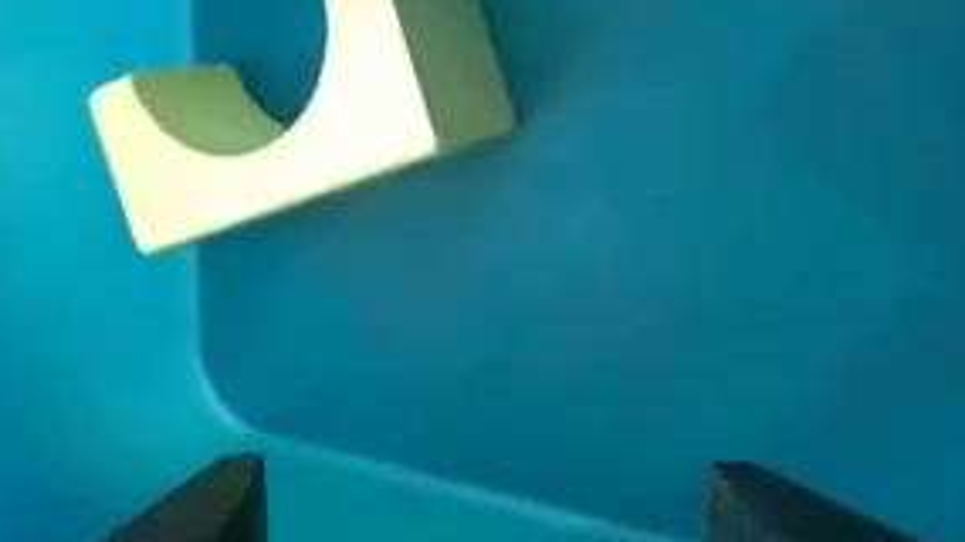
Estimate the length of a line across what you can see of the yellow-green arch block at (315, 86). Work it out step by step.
Actual span ~ 6.5 cm
Edges: (105, 158), (487, 28)
Apparent span = sqrt((487 - 105)**2 + (158 - 28)**2) = 404 px
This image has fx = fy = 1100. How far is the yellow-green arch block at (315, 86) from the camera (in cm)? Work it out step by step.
Distance = focal length * actual span / apparent span = 1100 * 6.5 / 404 = 17.7 cm
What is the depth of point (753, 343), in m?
0.17
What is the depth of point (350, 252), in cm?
20.3
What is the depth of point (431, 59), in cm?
15.7
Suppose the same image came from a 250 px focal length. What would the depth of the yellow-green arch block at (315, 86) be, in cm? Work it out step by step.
Distance = focal length * actual span / apparent span = 250 * 6.5 / 404 = 4.0 cm
